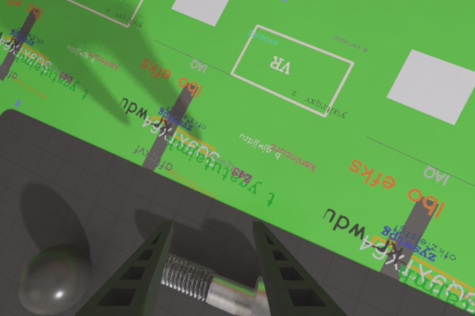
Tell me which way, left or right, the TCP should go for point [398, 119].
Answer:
right
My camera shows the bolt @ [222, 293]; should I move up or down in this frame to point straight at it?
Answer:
down
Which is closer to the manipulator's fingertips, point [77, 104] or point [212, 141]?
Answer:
point [212, 141]
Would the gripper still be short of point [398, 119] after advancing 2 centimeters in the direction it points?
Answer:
yep
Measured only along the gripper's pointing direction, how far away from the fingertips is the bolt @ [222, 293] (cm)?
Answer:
0.5 centimeters
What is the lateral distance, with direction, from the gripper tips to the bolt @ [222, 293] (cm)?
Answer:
right 0.5 centimeters
